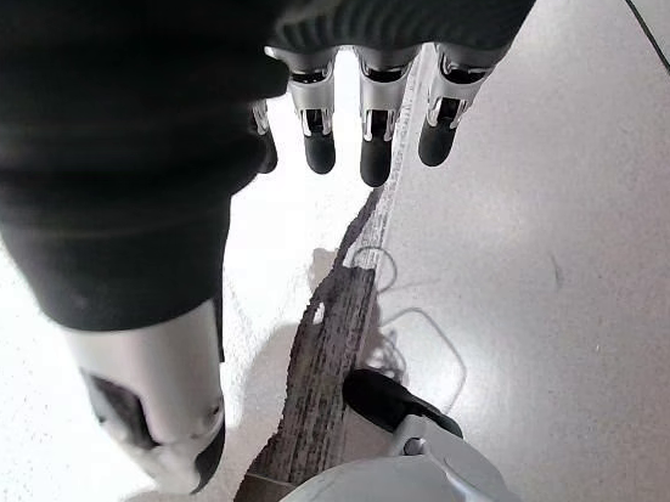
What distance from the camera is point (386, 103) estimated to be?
0.17 metres

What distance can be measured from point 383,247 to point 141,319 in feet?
1.91

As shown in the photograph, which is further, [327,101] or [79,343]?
[327,101]

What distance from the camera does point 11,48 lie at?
0.04 meters

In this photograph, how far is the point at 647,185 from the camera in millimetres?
678

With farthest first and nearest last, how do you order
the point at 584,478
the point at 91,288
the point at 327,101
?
the point at 584,478 > the point at 327,101 > the point at 91,288

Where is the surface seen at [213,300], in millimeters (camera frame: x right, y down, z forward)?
(-24, 10, 74)

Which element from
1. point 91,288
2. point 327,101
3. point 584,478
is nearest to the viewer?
point 91,288

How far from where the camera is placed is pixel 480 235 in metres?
0.65

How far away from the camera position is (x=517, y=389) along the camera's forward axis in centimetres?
59.9

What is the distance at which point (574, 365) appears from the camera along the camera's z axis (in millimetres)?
609

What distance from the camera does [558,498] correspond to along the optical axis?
0.56 metres

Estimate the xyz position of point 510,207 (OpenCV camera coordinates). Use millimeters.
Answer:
(292, -72, 659)

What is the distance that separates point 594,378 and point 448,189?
1.226 feet

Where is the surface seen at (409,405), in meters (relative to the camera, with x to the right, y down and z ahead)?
(0.106, 0.222, 0.548)

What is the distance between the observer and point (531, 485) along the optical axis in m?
0.57

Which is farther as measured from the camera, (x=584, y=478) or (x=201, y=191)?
(x=584, y=478)

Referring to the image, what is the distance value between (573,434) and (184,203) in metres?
0.71

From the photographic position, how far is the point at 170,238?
0.202 feet

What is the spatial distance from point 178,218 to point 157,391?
33mm

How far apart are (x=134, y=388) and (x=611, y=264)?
75.6 cm

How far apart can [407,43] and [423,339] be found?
0.57 metres
